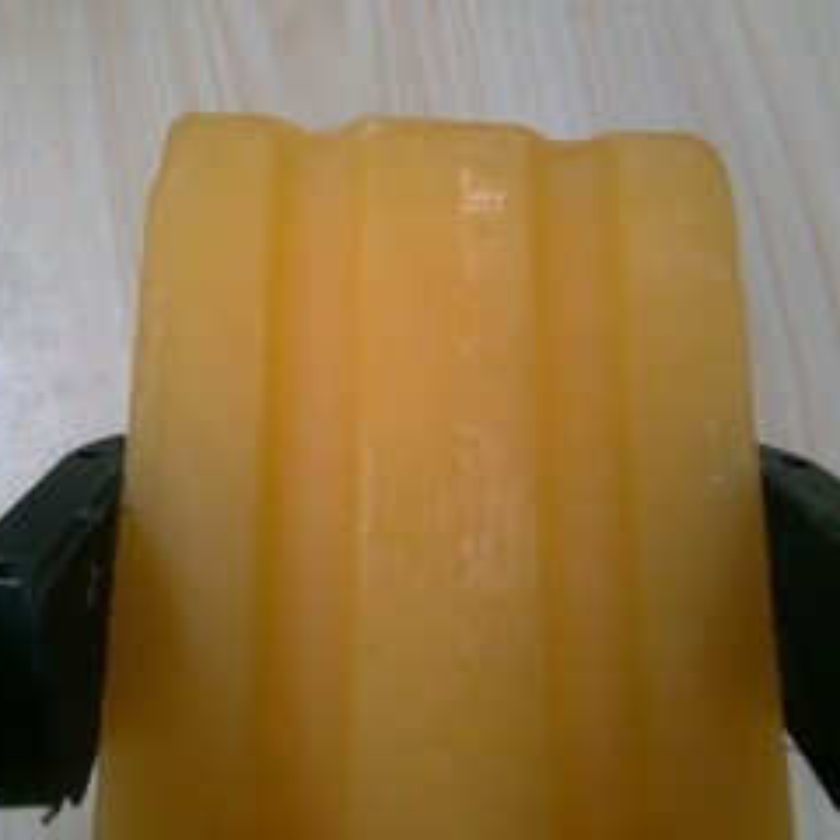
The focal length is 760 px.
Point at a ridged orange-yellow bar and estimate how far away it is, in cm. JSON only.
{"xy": [442, 607], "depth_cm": 7.4}
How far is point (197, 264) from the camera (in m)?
0.08
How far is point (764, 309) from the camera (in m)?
0.20
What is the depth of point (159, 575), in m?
0.08
